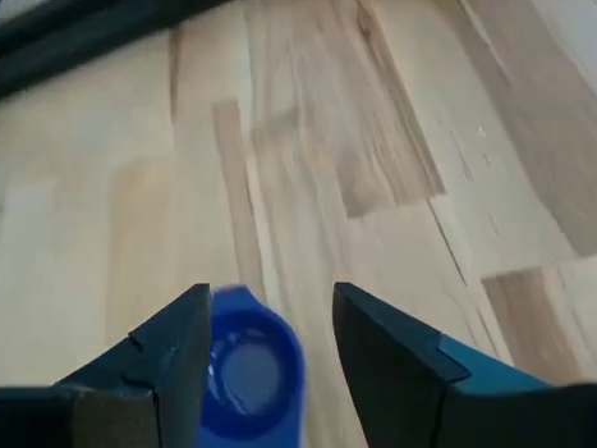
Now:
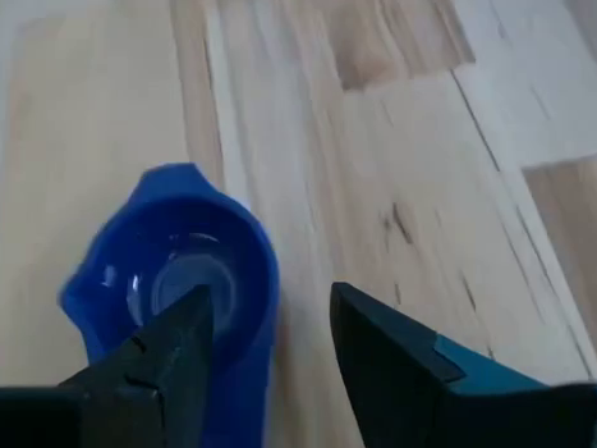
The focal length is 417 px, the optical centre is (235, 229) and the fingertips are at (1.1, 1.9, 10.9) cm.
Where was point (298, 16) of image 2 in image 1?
[313, 161]
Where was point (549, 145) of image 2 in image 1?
[501, 258]
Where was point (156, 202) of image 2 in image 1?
[218, 317]
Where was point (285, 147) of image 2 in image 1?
[307, 263]
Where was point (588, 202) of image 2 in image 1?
[531, 305]
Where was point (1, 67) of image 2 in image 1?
[104, 203]
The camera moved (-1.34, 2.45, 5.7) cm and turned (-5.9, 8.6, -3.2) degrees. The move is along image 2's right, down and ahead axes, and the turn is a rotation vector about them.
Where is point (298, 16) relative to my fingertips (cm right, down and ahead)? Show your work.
In image 1: (313, 161)
Lens distortion: small
Corrected for the turn = (313, 161) rotated by (5.9, -8.6, 3.2) degrees = (255, 120)
Shift in y = 120 - 16 = 104 px
Pixels from centre = 120 - 229 = -109 px
Depth = (focal length × move down - pixels from centre × move ahead) / shift = (417 × 2.45 - (-109) × 5.7) / 104 = (1021.65 - (-621.3)) / 104 = 1642.95 / 104 = 15.8 cm
Right of the camera = (x - centre x) × depth / focal length = (298 - 235) × 15.8 / 417 = 2.4 cm
Down from the camera = (y - centre y) × depth / focal length = (16 - 229) × 15.8 / 417 = -8.1 cm
Offset = (right, down, depth) - fingertips = (2.4, -8.1, 15.8) - (1.1, 1.9, 10.9) = (1.3, -10.0, 4.9) cm
Would the fingertips close on that exact spot? no
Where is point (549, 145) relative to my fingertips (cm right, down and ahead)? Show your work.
In image 1: (501, 258)
Lens distortion: small
Corrected for the turn = (501, 258) rotated by (5.9, -8.6, 3.2) degrees = (419, 226)
Shift in x = 419 - 549 = -130 px
Pixels from centre = 419 - 235 = 184 px
Depth = (focal length × move right - pixels from centre × move ahead) / shift = (417 × (-1.34) - 184 × 5.7) / (-130) = (-558.78 - 1048.8) / (-130) = -1607.58 / (-130) = 12.4 cm
Right of the camera ≈ 9.5 cm
Down from the camera ≈ -2.5 cm
Offset = (right, down, depth) - fingertips = (9.5, -2.5, 12.4) - (1.1, 1.9, 10.9) = (8.4, -4.4, 1.5) cm
Would the fingertips close on that exact spot? no
